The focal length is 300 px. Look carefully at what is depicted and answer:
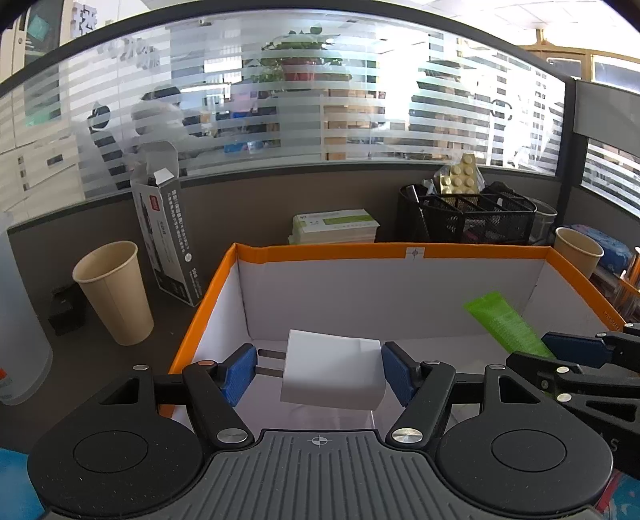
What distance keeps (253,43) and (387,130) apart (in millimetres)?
196

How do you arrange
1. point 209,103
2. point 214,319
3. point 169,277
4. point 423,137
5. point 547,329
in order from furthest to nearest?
point 423,137 > point 169,277 > point 209,103 > point 547,329 > point 214,319

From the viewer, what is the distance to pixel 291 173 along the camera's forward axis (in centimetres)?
33.6

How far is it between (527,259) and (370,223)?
183 mm

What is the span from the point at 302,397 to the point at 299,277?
0.116 m

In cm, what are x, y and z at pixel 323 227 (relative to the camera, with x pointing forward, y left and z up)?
(33.5, -0.3, 5.6)

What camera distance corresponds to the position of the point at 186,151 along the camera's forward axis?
29.8 cm

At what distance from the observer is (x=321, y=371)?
13.2cm

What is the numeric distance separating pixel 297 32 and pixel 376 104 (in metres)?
0.131

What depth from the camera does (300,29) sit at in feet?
0.816

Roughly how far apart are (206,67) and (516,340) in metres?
0.381

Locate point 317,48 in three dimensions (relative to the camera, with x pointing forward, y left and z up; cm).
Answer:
(26.6, 0.4, 25.8)

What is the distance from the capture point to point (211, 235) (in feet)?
1.151

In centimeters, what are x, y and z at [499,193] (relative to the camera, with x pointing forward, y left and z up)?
(36.7, -25.8, 12.0)

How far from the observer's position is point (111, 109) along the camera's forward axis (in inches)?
9.48

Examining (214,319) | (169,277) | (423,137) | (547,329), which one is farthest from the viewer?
(423,137)

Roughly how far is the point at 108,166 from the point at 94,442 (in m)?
0.352

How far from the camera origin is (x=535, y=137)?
38.1 cm

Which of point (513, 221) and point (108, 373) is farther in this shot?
point (513, 221)

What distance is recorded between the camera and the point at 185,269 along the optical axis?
0.968 feet

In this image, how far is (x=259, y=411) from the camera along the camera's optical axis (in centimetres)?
20.7

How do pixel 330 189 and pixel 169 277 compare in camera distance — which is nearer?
pixel 169 277

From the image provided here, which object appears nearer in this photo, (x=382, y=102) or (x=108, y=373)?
(x=108, y=373)
